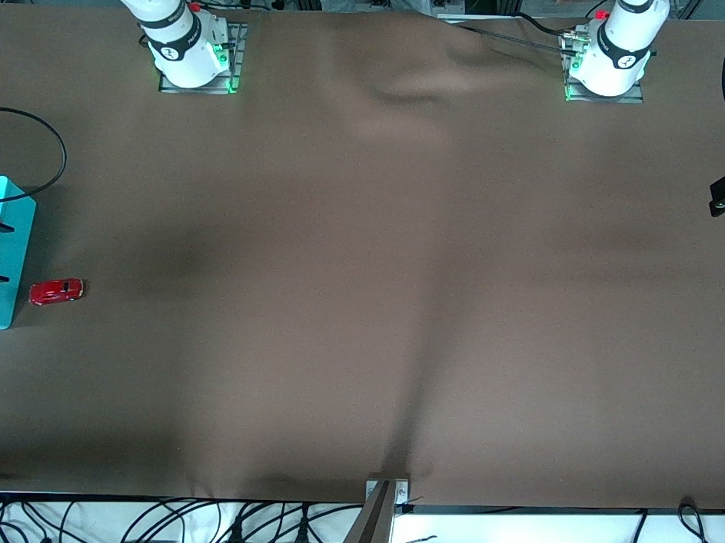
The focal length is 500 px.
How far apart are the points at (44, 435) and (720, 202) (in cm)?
122.4
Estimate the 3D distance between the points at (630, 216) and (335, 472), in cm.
84.5
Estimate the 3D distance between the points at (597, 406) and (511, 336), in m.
0.217
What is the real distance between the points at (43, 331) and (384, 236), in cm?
75.2
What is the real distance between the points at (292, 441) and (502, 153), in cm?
79.2
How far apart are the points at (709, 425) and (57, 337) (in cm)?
134.6
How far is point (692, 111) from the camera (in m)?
1.230
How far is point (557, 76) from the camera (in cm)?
126.0
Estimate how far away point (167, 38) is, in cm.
111.8
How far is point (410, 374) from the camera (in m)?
1.029
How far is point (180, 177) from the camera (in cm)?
117.8
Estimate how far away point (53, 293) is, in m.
1.058
